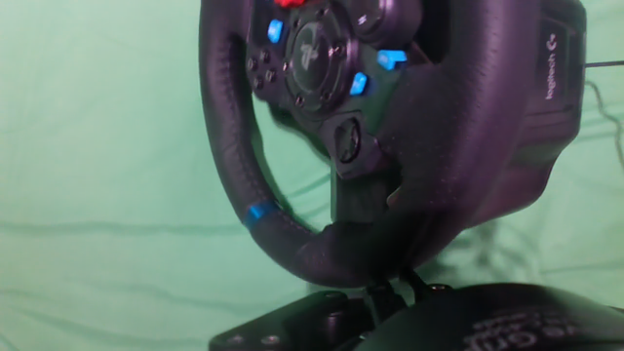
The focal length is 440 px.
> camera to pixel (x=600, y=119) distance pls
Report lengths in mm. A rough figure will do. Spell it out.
four hundred thirty millimetres
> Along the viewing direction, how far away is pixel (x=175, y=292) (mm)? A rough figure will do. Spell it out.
four hundred thirty-nine millimetres
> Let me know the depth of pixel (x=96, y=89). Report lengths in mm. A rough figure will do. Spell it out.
four hundred sixteen millimetres
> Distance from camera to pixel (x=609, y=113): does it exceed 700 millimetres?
no
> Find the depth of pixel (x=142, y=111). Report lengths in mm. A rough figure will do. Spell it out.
four hundred twenty millimetres
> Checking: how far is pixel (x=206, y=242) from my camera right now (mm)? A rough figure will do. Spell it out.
four hundred thirty-five millimetres
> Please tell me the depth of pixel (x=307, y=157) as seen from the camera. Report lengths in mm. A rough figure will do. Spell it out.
four hundred twenty-eight millimetres
